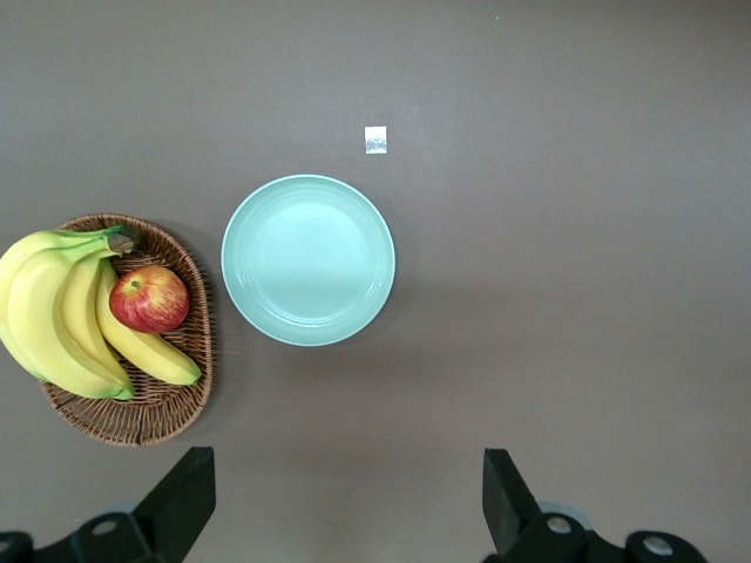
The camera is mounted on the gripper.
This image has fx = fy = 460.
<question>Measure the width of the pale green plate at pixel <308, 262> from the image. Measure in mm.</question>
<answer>199 millimeters</answer>
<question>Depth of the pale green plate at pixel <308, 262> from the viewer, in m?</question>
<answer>0.537 meters</answer>
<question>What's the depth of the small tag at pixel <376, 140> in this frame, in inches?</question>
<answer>20.4 inches</answer>
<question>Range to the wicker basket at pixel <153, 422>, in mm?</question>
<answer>556 millimeters</answer>
